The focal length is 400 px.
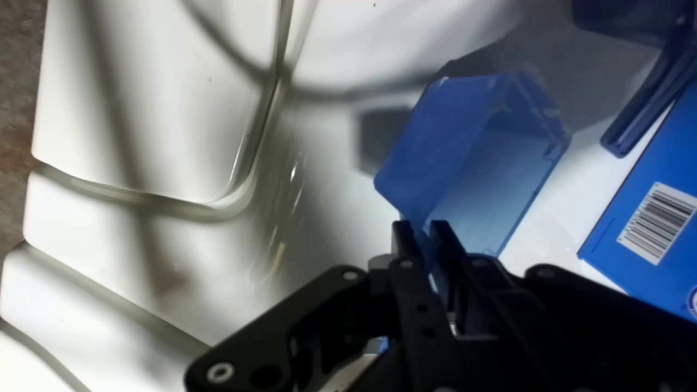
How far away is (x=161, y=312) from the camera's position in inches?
9.49

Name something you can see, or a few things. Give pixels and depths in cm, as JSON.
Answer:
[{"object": "box", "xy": [642, 239], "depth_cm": 22.5}, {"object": "translucent blue scooper", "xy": [463, 141], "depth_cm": 15.6}]

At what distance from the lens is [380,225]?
0.226 m

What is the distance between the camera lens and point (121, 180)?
224 mm

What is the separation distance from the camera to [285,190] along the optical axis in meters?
0.211

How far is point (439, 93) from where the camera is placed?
0.592 ft

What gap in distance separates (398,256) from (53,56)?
8.24 inches

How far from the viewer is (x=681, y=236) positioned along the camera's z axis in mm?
207

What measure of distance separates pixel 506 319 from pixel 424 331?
0.068 feet

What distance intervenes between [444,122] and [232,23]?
10.8cm

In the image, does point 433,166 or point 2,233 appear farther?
point 2,233

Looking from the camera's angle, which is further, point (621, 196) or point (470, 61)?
point (621, 196)

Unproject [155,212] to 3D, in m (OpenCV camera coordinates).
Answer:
(-0.110, 0.008, 0.225)

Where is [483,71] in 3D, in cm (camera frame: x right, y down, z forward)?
(6.6, -6.4, 20.0)

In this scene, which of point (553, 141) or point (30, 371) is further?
point (30, 371)

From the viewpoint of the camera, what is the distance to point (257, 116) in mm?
199

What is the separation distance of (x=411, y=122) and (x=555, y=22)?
88 millimetres

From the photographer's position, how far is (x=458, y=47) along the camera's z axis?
192 mm
